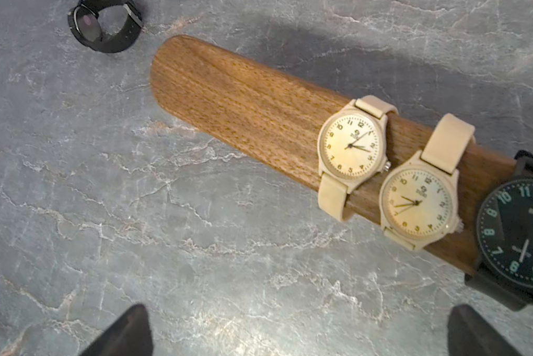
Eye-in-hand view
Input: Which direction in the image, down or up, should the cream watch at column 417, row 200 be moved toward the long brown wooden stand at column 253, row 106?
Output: up
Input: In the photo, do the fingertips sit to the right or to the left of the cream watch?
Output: left
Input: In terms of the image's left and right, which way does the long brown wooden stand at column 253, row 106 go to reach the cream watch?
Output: right
